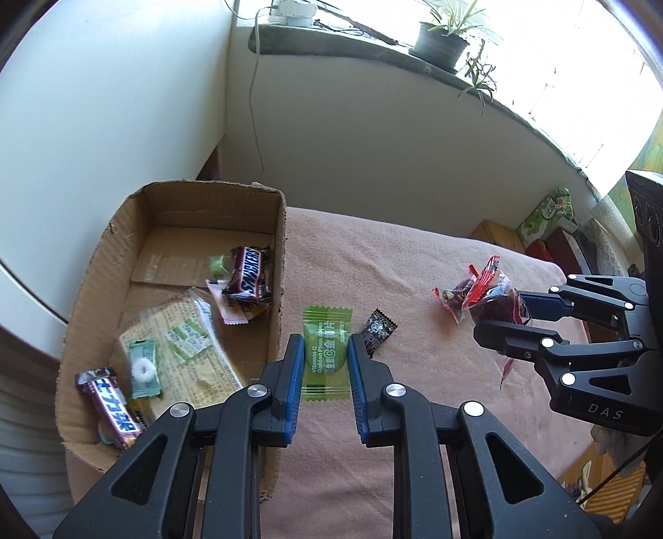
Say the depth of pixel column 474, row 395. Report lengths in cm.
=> 23 cm or so.
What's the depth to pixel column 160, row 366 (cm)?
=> Estimated at 15 cm.
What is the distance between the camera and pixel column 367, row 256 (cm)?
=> It's 29 cm away.
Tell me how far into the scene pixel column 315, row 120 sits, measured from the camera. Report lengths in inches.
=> 22 in.
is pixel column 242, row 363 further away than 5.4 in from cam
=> Yes.
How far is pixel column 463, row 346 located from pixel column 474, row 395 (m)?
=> The distance is about 0.06 m.
